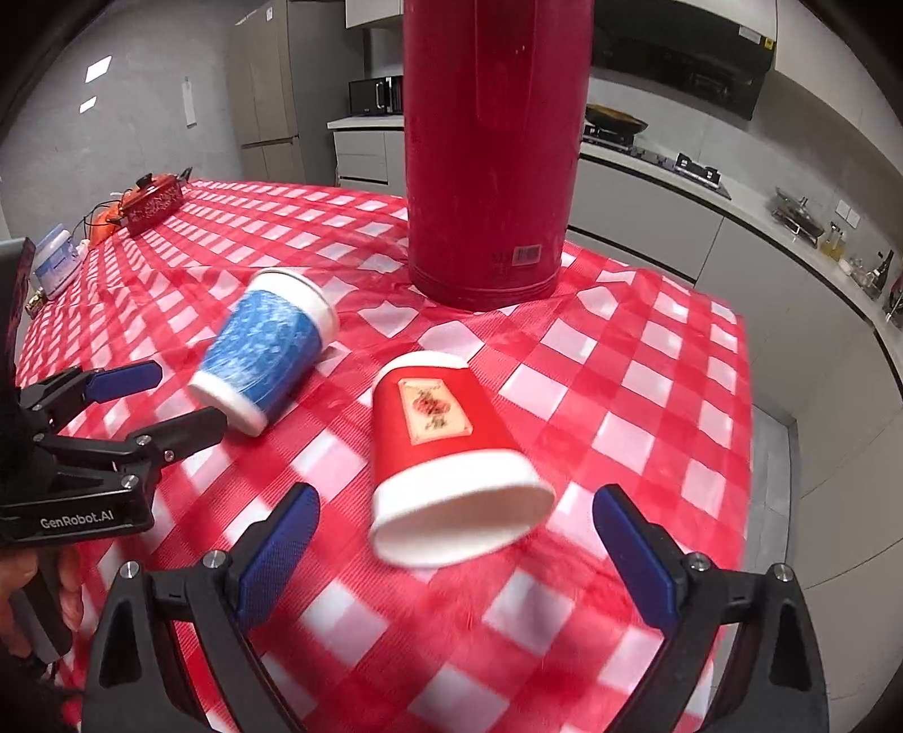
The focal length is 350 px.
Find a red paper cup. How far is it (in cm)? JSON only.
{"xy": [459, 492], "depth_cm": 10.0}
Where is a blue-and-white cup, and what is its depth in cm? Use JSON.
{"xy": [283, 322], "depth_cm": 17.3}
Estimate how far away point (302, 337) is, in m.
0.183
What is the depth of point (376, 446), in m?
0.131
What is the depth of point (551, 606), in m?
0.130
